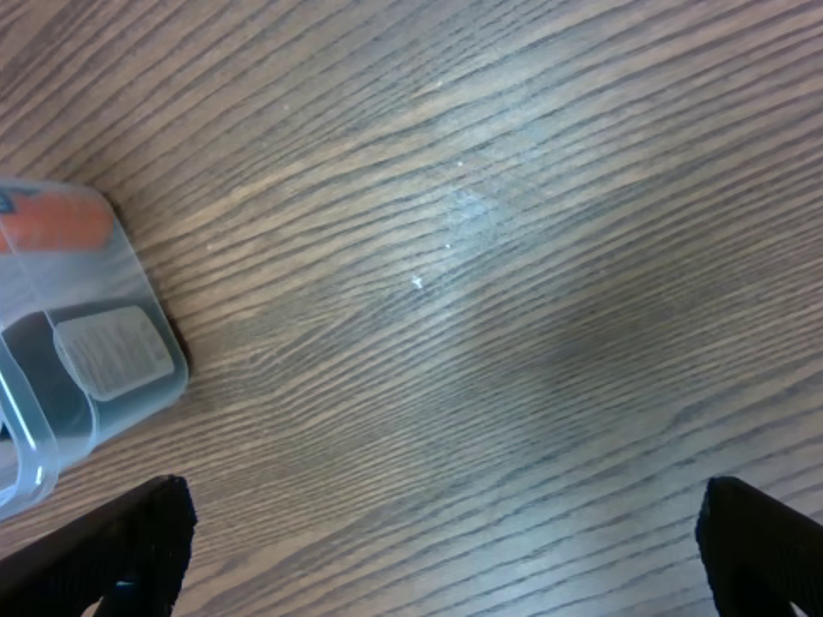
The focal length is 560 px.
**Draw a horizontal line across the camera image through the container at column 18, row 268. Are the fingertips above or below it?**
below

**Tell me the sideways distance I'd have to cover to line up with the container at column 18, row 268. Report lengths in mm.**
left 153

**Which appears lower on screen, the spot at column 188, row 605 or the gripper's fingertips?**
the spot at column 188, row 605

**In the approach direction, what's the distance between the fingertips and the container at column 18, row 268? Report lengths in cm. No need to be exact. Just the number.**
11

